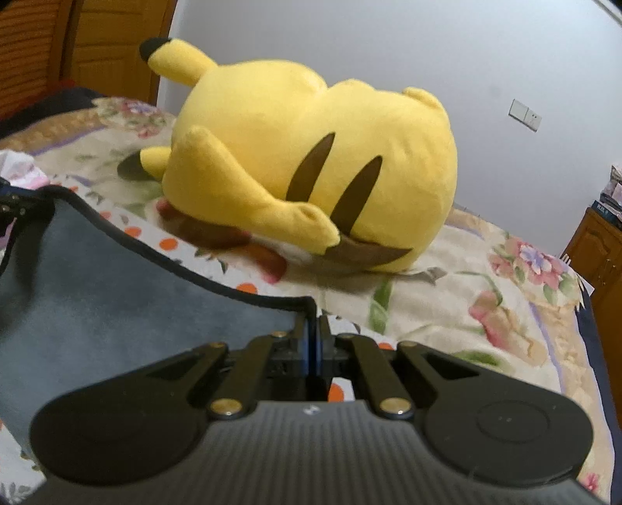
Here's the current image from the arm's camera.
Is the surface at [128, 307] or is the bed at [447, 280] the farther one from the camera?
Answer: That would be the bed at [447, 280].
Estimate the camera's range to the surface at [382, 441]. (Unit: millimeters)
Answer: Approximately 45 mm.
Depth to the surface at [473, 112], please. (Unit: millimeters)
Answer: Roughly 1063 mm from the viewpoint.
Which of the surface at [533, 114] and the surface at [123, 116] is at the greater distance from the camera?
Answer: The surface at [533, 114] is farther.
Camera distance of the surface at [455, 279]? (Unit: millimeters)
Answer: I'd say 420 mm.
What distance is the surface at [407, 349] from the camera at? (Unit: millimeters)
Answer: The surface at [407, 349] sits about 83 mm away.
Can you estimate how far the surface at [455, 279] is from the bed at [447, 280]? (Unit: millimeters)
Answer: They're about 21 mm apart.
